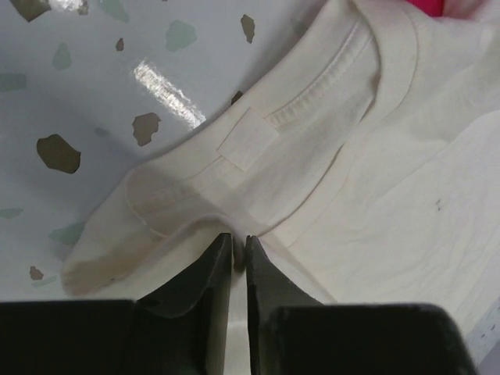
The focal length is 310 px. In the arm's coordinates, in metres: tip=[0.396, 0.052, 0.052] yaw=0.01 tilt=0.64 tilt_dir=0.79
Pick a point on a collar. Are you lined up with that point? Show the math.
Collar: at (328, 86)
Spot straight below the gripper: (209, 208)
Offset right in the image ≈ 0.074 m
Offset up in the image ≈ 0.066 m
Image right, in the arm's axes = (cos(yaw), sin(yaw)) = (cos(0.01), sin(0.01)) = (1.000, 0.010)
Image up, in the arm's axes = (-sin(yaw), cos(yaw)) = (-0.010, 1.000)
Move = offset right × image right + offset up × image up = 0.074 × (1.000, 0.010) + 0.066 × (-0.010, 1.000) = (0.073, 0.067) m
Goal = tip + move = (0.396, 0.052) + (0.073, 0.067) = (0.469, 0.119) m
Length of the move = √(0.073² + 0.067²) = 0.099 m
Lined up (within 0.02 m)? 0.099 ≥ 0.02, so no
